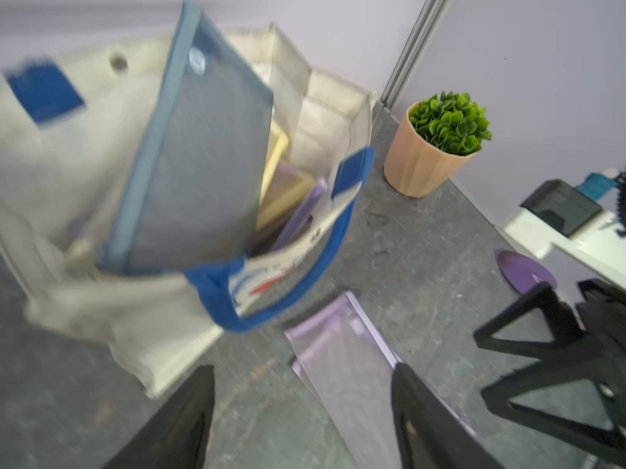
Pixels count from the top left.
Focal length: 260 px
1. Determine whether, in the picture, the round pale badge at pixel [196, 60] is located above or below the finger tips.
above
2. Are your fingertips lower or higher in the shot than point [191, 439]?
higher
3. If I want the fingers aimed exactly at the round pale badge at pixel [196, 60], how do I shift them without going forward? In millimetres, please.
left by 85; up by 109
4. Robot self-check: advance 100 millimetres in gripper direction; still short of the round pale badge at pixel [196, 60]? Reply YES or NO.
YES
